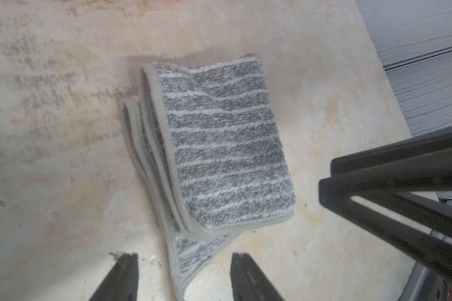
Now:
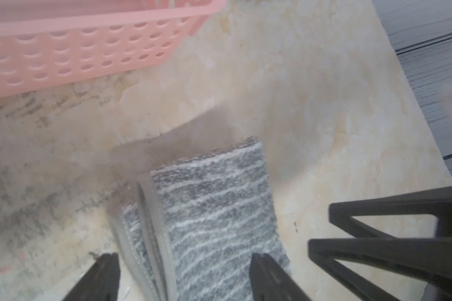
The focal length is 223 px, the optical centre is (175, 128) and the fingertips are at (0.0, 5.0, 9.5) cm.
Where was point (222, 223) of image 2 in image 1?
[218, 122]
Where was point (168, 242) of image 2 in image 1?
[166, 124]
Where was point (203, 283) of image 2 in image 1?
[200, 189]
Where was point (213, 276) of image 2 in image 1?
[210, 185]
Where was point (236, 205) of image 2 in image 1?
[234, 112]
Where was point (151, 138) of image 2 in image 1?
[166, 58]
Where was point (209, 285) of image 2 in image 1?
[205, 193]
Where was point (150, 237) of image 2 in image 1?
[150, 115]
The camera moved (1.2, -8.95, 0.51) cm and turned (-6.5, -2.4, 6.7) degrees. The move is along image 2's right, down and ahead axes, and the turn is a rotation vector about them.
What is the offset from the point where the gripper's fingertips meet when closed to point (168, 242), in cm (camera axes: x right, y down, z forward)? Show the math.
Same point in image 1: (166, 124)
Lens distortion: small
With the camera's turn undone = (166, 124) rotated by (6.5, 2.4, -6.7) degrees = (173, 99)
Parallax in y = 99 - 242 = -143 px
Pixels from centre = 99 - 128 = -29 px
Depth = (focal length * move down - pixels from centre * move ahead) / parallax = (223 * (-8.95) - (-29) * 0.51) / (-143) = (-1995.85 - (-14.79)) / (-143) = -1981.06 / (-143) = 13.9 cm
Right of the camera: about -0.5 cm
Down from the camera: about 6.7 cm
Offset = (right, down, depth) - fingertips = (-0.5, 6.7, 13.9) - (0.0, 5.0, 9.5) = (-0.5, 1.7, 4.4) cm
Would closing now pinch that exact spot? no
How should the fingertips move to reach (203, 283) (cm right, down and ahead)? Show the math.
Same point in image 1: (200, 189)
Lens distortion: small
With the camera's turn undone = (200, 189) rotated by (6.5, 2.4, -6.7) degrees = (214, 159)
Parallax in y = 159 - 283 = -124 px
Pixels from centre = 159 - 128 = 31 px
Depth = (focal length * move down - pixels from centre * move ahead) / parallax = (223 * (-8.95) - 31 * 0.51) / (-124) = (-1995.85 - 15.81) / (-124) = -2011.66 / (-124) = 16.2 cm
Right of the camera: about 2.0 cm
Down from the camera: about 10.5 cm
Offset = (right, down, depth) - fingertips = (2.0, 10.5, 16.2) - (0.0, 5.0, 9.5) = (2.0, 5.5, 6.7) cm
Would closing now pinch that exact spot? no
